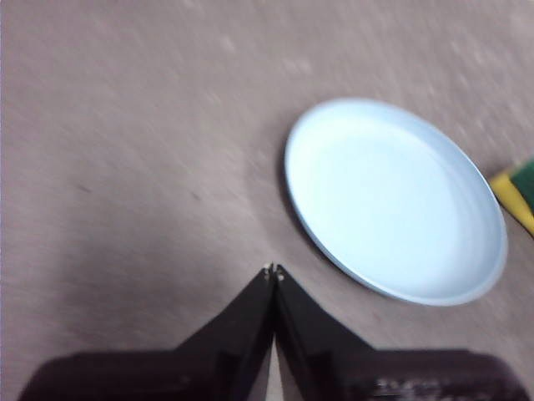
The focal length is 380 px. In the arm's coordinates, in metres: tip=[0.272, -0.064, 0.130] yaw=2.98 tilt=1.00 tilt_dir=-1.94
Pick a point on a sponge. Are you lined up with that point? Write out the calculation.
Sponge: at (512, 187)
Where the gripper would land if it went straight down: (210, 370)
Offset right in the picture ≈ 0.284 m
Offset up in the picture ≈ 0.183 m
Picture right, in the arm's axes = (cos(yaw), sin(yaw)) = (cos(2.98), sin(2.98)) = (-0.987, 0.161)
Picture up, in the arm's axes = (-sin(yaw), cos(yaw)) = (-0.161, -0.987)
Move = offset right * picture right + offset up * picture up = 0.284 * (-0.987, 0.161) + 0.183 * (-0.161, -0.987) = (-0.310, -0.135) m
Goal = tip + move = (0.272, -0.064) + (-0.310, -0.135) = (-0.038, -0.199) m
Length of the move = sqrt((-0.310)^2 + (-0.135)^2) = 0.338 m
Lined up (within 0.02 m)? 0.338 >= 0.02, so no
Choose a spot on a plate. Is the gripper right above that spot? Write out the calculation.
Plate: at (390, 198)
Where the gripper would land if it went straight down: (210, 370)
Offset right in the picture ≈ 0.143 m
Offset up in the picture ≈ 0.146 m
Picture right, in the arm's axes = (cos(yaw), sin(yaw)) = (cos(2.98), sin(2.98)) = (-0.987, 0.161)
Picture up, in the arm's axes = (-sin(yaw), cos(yaw)) = (-0.161, -0.987)
Move = offset right * picture right + offset up * picture up = 0.143 * (-0.987, 0.161) + 0.146 * (-0.161, -0.987) = (-0.165, -0.121) m
Goal = tip + move = (0.272, -0.064) + (-0.165, -0.121) = (0.107, -0.185) m
Length of the move = sqrt((-0.165)^2 + (-0.121)^2) = 0.205 m
Lined up (within 0.02 m)? 0.205 >= 0.02, so no
